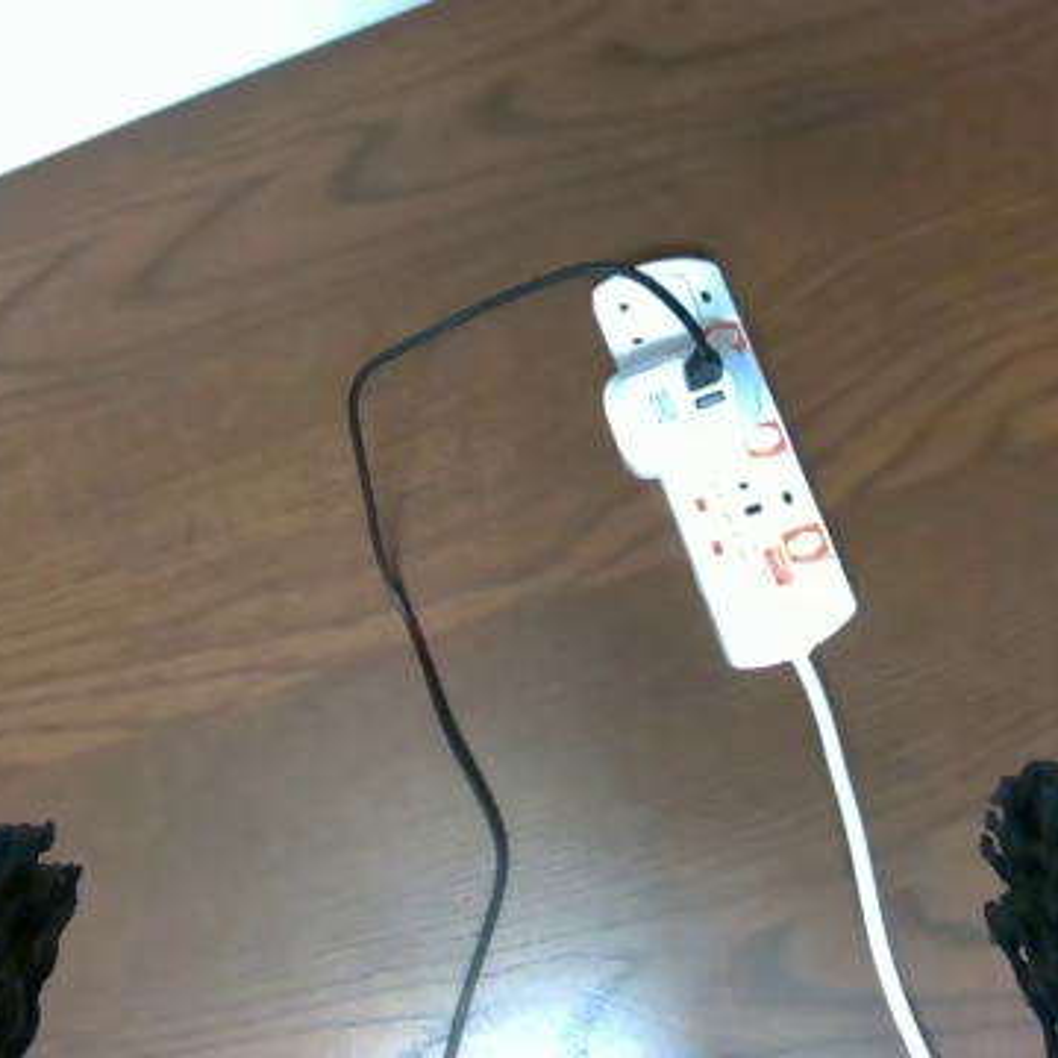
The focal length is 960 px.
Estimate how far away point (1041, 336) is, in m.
0.475
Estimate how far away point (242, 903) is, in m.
0.495
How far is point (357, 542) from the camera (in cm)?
51.3
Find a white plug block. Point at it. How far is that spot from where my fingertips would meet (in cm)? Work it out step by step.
Where the fingertips would meet: at (485, 874), depth ≈ 9.5 cm
White plug block: at (715, 451), depth ≈ 45.7 cm
Ahead = object depth - fingertip depth = 45.7 - 9.5 = 36.2 cm
Right of the fingertips ≈ 10.9 cm
Down from the fingertips ≈ -7.0 cm
Total distance = sqrt(ahead^2 + right^2 + down^2) = sqrt(36.2^2 + 10.9^2 + (-7.0)^2) = 38.4 cm
